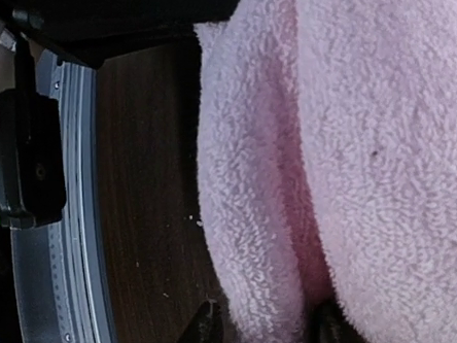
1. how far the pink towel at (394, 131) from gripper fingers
Estimated at 2.5 inches.
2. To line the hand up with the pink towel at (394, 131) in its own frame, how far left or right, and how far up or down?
It's 1.3 inches to the right and 2.0 inches up in the gripper's frame.
